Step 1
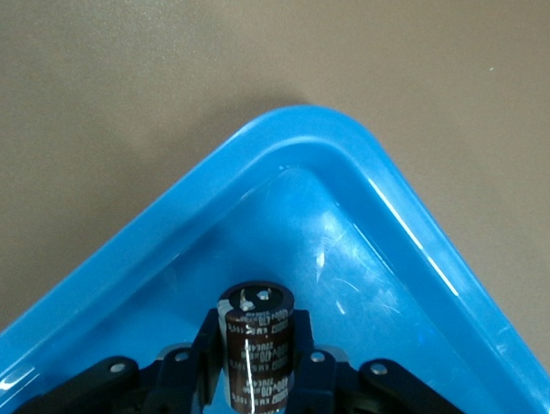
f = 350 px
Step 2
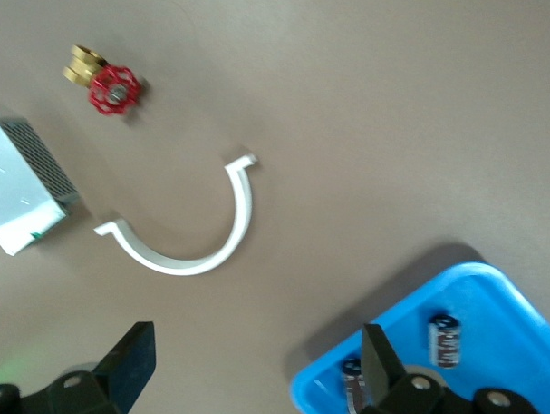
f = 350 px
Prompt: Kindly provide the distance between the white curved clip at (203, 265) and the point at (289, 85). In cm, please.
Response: Approximately 20.6 centimeters.

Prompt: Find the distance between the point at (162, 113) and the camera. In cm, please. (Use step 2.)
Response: Approximately 37.4 centimeters.

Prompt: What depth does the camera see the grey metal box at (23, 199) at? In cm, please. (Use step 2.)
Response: Approximately 38.4 centimeters.

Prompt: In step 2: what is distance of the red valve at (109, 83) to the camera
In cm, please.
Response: Approximately 33.2 centimeters.

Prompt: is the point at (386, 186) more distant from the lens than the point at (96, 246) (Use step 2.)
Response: No.

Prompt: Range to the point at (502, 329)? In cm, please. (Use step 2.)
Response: Approximately 36.1 centimeters.

